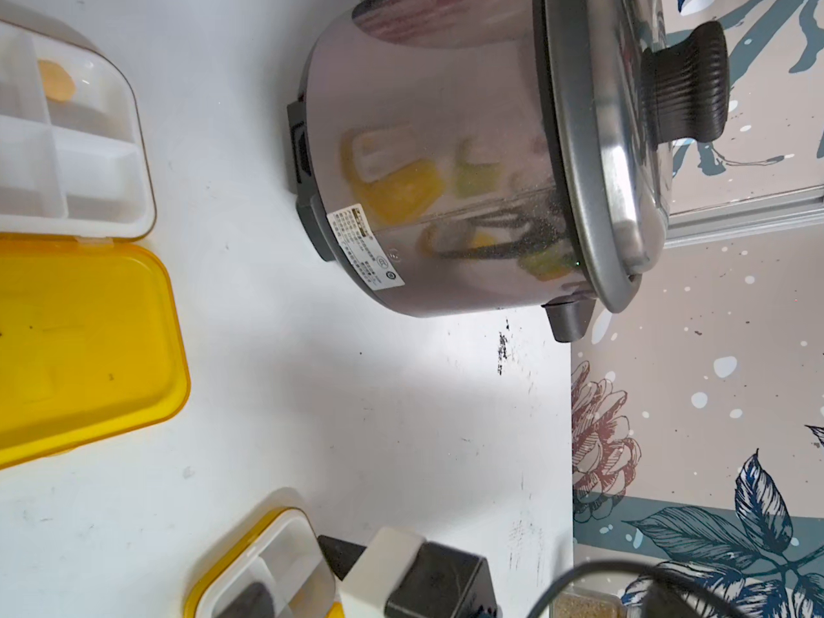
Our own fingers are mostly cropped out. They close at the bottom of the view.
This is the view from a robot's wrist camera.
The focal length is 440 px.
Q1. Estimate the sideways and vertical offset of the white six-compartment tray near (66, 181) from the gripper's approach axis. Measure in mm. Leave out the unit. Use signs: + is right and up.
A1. -142, 68

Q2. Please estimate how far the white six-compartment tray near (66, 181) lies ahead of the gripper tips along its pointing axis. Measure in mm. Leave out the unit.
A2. 106

